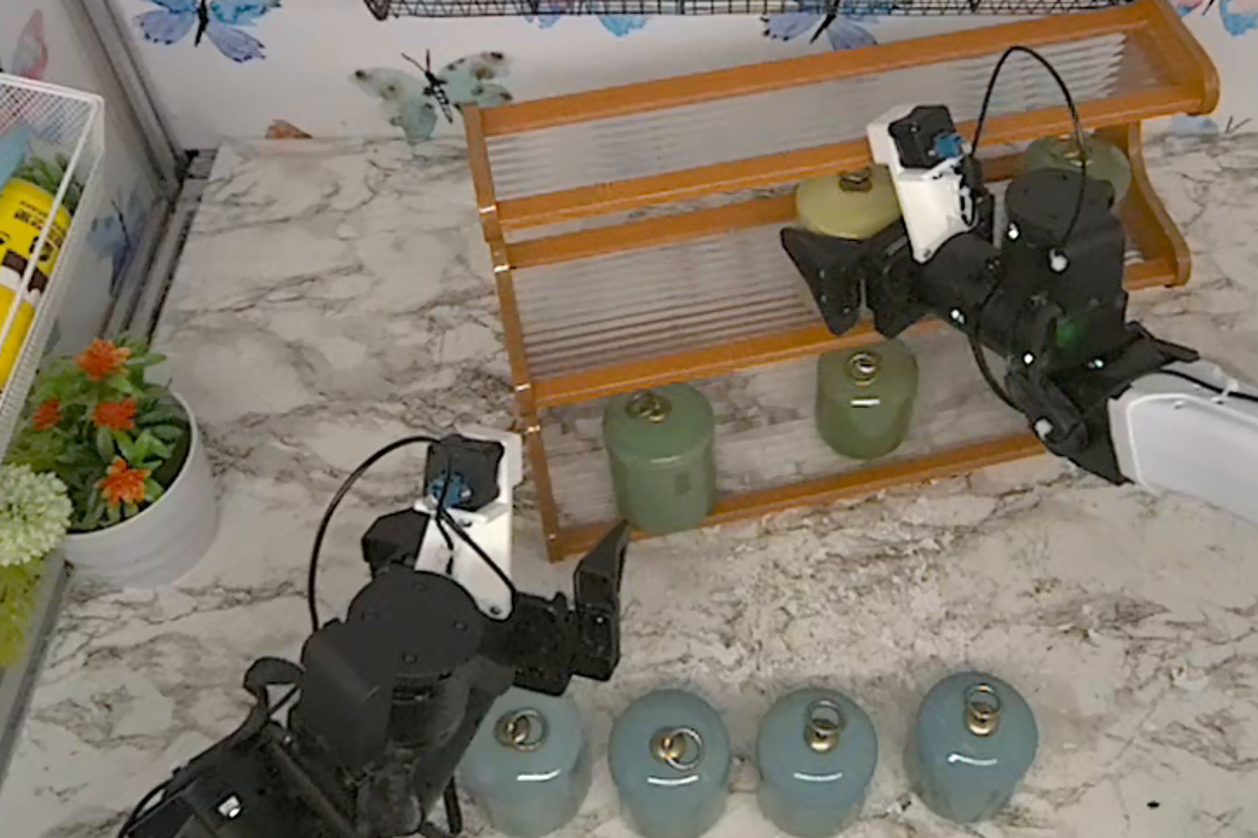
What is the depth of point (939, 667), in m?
0.92
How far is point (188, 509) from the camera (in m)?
0.88
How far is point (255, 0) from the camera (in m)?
1.14
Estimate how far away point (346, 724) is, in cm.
53.2
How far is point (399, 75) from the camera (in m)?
1.20
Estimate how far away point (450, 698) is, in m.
0.56
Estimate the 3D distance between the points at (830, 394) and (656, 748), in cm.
29.6
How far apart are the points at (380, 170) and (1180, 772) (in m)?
0.84
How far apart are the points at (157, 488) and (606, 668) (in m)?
0.38
